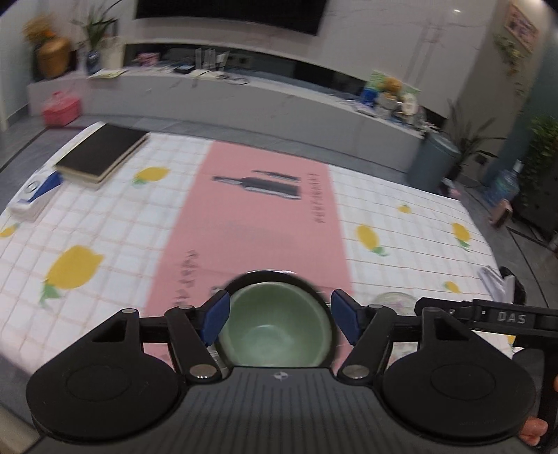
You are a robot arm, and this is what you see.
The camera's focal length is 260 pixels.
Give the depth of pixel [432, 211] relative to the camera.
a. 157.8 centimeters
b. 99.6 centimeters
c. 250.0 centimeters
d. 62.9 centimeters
d.
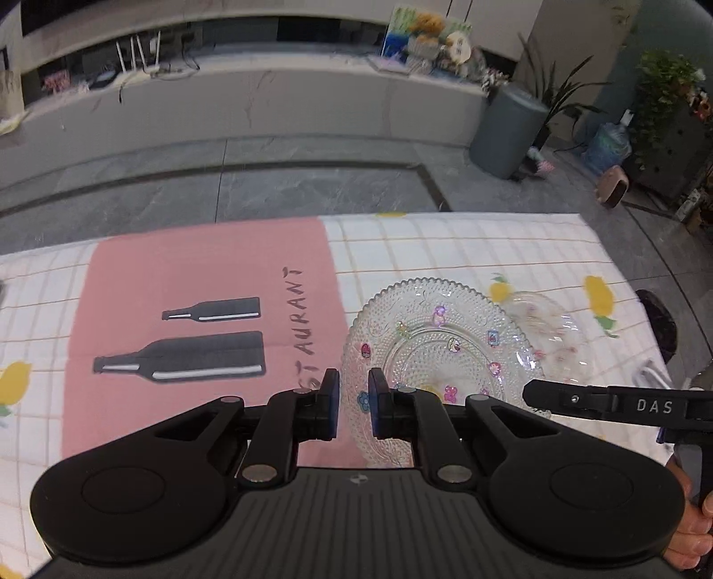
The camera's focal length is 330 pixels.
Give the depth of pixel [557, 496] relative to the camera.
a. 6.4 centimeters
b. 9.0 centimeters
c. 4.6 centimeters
c.
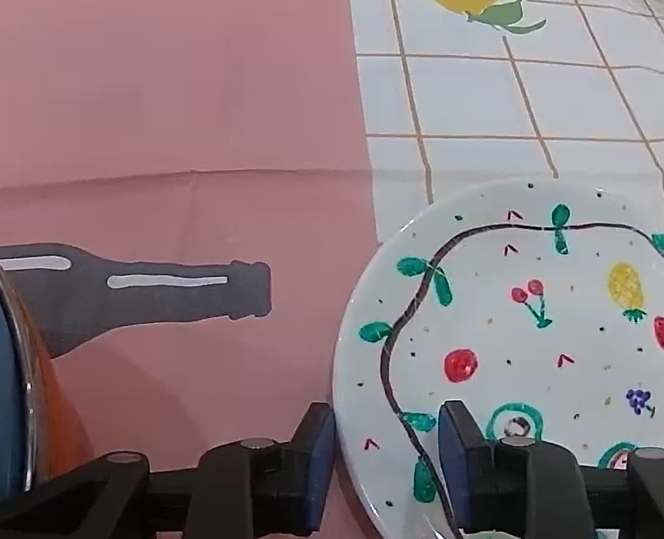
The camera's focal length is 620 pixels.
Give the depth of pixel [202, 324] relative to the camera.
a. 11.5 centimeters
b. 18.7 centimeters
b.
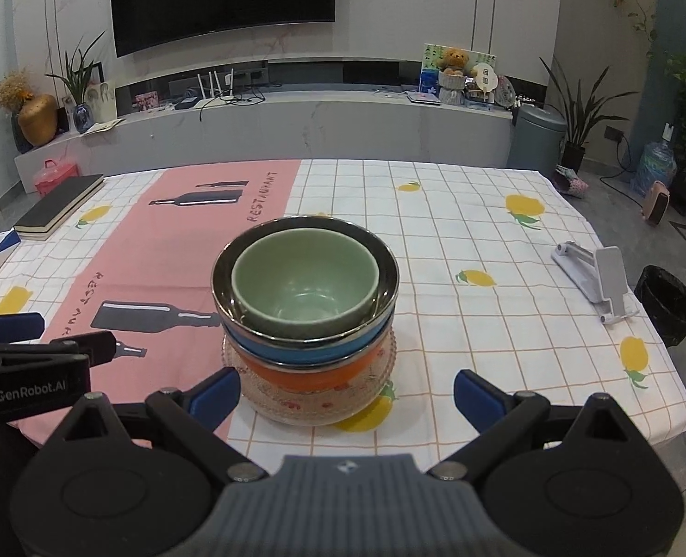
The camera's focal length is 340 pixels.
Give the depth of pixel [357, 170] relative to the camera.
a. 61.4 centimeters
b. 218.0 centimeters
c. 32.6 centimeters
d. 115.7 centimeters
a.
